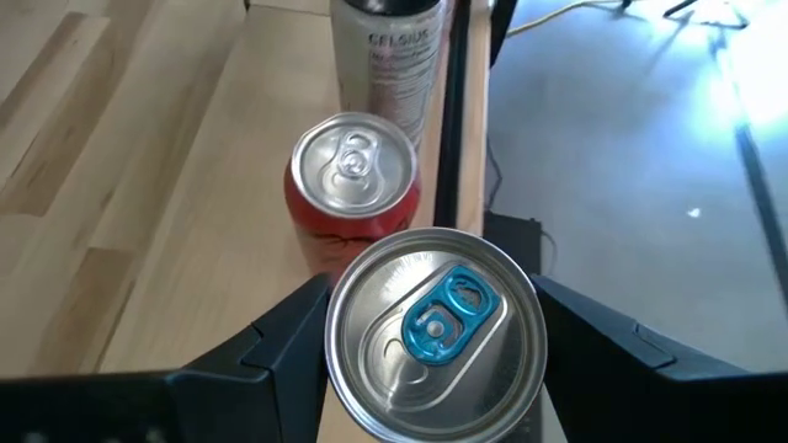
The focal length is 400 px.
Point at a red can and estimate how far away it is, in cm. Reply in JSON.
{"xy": [353, 185], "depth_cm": 17.6}
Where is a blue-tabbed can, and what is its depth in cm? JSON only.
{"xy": [436, 323], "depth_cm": 9.4}
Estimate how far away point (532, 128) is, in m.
1.520
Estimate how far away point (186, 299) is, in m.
0.271
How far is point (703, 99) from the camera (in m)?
1.680
